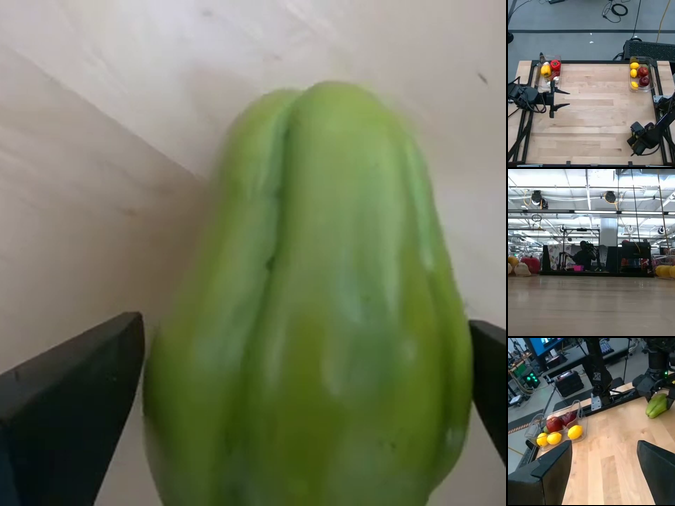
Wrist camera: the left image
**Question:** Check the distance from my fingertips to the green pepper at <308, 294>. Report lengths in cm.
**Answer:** It measures 2.6 cm.

